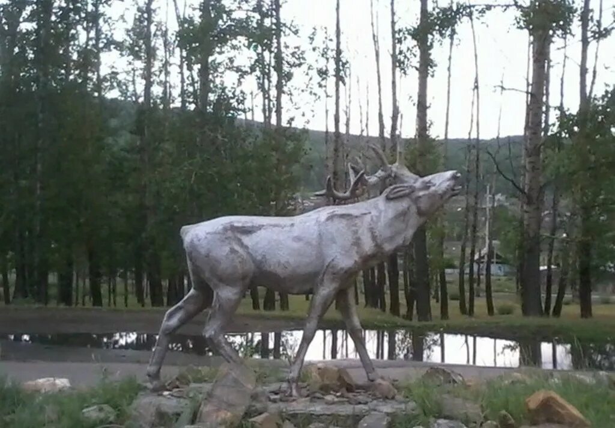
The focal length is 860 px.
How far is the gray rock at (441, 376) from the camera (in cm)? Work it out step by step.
Endpoints: (425, 371), (464, 382)
Actual size ≈ 37.1 cm
Apparent size = √((464 − 425)² + (382 − 371)²) = 41 px
Depth = focal length × actual size / apparent size = 860 × 37.1 / 41 = 778.2 cm
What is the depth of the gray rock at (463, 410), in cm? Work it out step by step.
Endpoints: (439, 401), (483, 415)
Actual size ≈ 35.7 cm
Apparent size = √((483 − 439)² + (415 − 401)²) = 46 px
Depth = focal length × actual size / apparent size = 860 × 35.7 / 46 = 667.4 cm
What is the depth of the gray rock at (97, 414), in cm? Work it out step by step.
Endpoints: (81, 413), (117, 413)
Actual size ≈ 27.8 cm
Apparent size = 117 − 81 = 36 px
Depth = focal length × actual size / apparent size = 860 × 27.8 / 36 = 664.1 cm
